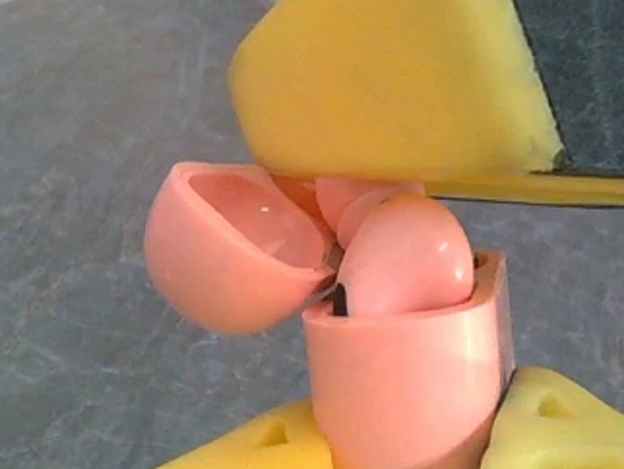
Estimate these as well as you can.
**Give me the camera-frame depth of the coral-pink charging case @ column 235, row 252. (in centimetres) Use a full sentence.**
Relative to the camera, the coral-pink charging case @ column 235, row 252 sits at a depth of 7.8 centimetres.

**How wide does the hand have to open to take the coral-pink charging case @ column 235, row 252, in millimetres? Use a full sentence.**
The estimated width of the coral-pink charging case @ column 235, row 252 is 20 millimetres.

